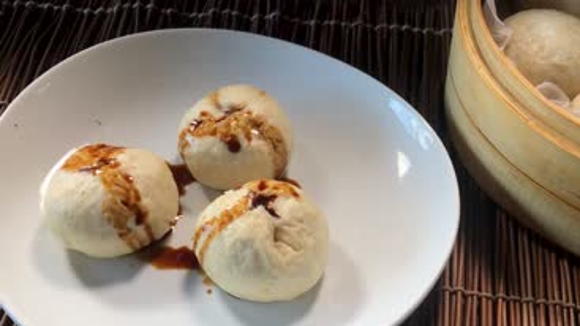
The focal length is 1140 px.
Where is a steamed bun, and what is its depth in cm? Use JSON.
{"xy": [263, 241], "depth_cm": 55.0}
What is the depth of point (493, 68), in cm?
60.6
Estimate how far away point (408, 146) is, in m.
0.642
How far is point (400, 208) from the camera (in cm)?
62.0
